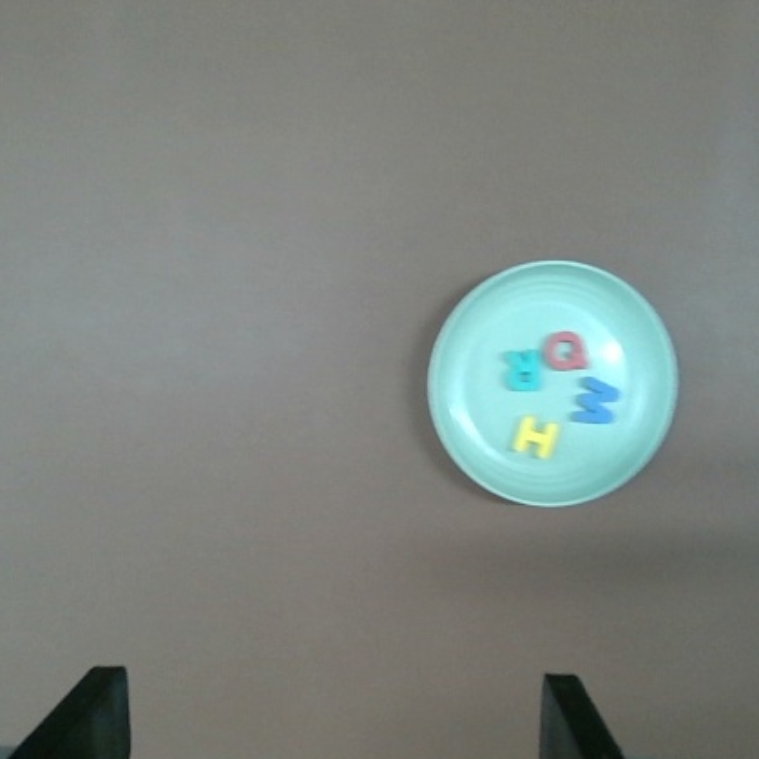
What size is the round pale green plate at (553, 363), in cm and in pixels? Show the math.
Real span ≈ 20.3 cm
Opposite edges: (428, 384), (676, 384)
Apparent span = 676 − 428 = 248 px
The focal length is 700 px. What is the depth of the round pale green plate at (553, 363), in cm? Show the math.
Depth = focal length × real span ÷ apparent span = 700 × 20.3 ÷ 248 = 57.3 cm
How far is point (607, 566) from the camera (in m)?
0.612
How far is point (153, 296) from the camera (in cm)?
59.4
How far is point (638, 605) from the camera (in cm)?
61.4
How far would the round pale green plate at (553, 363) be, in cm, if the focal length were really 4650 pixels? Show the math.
Depth = focal length × real span ÷ apparent span = 4650 × 20.3 ÷ 248 = 380.6 cm
